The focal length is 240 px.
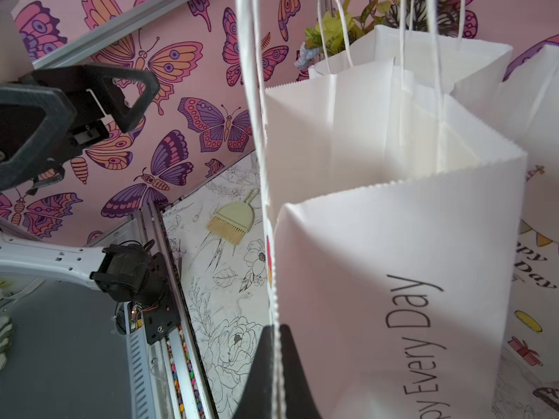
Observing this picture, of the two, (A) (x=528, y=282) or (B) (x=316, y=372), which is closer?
(B) (x=316, y=372)

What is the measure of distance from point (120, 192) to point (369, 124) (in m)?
0.731

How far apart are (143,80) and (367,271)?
0.813 feet

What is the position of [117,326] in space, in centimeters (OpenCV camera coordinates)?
(-36.1, 24.2, 52.0)

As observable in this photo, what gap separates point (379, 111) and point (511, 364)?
36.7 centimetres

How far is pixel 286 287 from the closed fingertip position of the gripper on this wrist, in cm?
2.0

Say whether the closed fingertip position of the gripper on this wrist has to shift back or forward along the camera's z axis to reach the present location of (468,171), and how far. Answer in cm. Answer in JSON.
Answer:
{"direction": "back", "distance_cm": 1.9}

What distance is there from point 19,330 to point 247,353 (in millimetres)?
637

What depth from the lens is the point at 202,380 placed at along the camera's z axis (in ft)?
1.355

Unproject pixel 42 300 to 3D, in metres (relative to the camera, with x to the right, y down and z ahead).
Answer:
(-0.648, 0.231, 0.632)

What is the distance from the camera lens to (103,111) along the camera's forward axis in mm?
246

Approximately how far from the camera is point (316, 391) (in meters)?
0.118

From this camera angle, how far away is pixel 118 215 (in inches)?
28.37

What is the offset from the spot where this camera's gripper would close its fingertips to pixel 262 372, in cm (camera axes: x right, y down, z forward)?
(-0.4, -0.4, -2.6)

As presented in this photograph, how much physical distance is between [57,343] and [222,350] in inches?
16.88

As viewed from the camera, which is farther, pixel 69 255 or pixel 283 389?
pixel 69 255

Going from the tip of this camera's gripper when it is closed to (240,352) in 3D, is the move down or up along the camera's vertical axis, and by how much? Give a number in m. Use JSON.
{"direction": "down", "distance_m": 0.187}

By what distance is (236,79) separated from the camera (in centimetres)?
68.2

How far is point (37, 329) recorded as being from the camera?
0.579 meters

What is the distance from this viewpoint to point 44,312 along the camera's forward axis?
1.989 feet

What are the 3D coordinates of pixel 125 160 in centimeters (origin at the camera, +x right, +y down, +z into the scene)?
(-43.0, -12.7, 64.5)

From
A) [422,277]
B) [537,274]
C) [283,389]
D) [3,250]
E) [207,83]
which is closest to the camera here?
[283,389]

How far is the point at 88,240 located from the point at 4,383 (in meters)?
0.337

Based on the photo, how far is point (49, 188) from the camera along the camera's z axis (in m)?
0.590

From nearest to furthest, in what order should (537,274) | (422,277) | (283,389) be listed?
(283,389)
(422,277)
(537,274)

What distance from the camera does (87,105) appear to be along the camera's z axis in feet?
0.756
